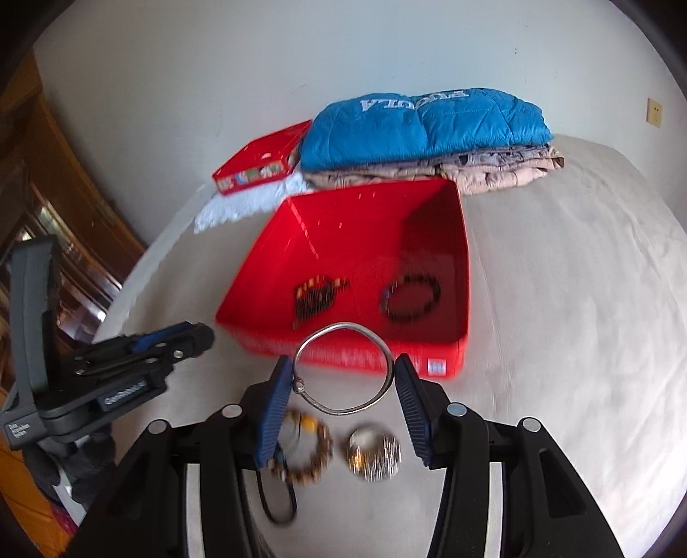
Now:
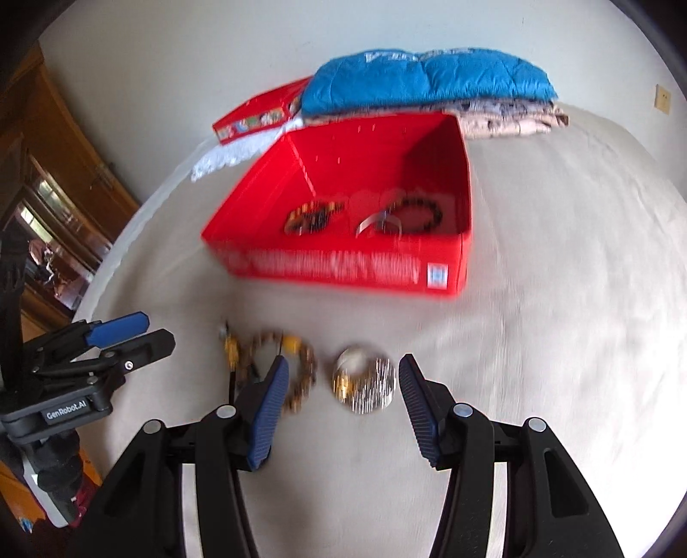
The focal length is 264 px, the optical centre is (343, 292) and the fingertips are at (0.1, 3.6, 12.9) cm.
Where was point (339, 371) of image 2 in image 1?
[353, 447]
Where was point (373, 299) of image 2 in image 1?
[380, 382]
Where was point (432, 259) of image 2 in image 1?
[432, 356]
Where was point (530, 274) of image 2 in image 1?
[522, 347]
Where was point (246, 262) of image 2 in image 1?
[260, 345]
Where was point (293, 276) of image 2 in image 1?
[306, 359]
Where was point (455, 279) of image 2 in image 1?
[452, 367]
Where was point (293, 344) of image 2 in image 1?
[311, 424]
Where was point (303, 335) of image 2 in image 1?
[320, 416]
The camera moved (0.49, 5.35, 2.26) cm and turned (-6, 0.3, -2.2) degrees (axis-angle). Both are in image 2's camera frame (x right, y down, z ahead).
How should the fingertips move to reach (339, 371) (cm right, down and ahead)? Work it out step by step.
In image 1: (353, 447)
Lens distortion: too large to triangulate
Depth by eye ≈ 19.2 cm
Right of the camera ≈ -0.3 cm
Down from the camera ≈ 6.0 cm
Offset = (right, down, depth) - fingertips = (-0.3, 6.0, 19.2) - (0.1, 3.6, 12.9) = (-0.4, 2.4, 6.3) cm
Would closing now pinch that exact spot? no
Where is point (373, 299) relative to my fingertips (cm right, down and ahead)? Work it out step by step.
In image 1: (380, 382)
Lens distortion: too large to triangulate
Depth by eye ≈ 22.0 cm
Right of the camera = (x - centre x) · depth / focal length = (373 - 343) · 22.0 / 264 = 2.5 cm
Down from the camera = (y - centre y) · depth / focal length = (299 - 292) · 22.0 / 264 = 0.6 cm
Offset = (right, down, depth) - fingertips = (2.5, 0.6, 22.0) - (0.1, 3.6, 12.9) = (2.4, -3.0, 9.1) cm
Would closing now pinch that exact spot? no
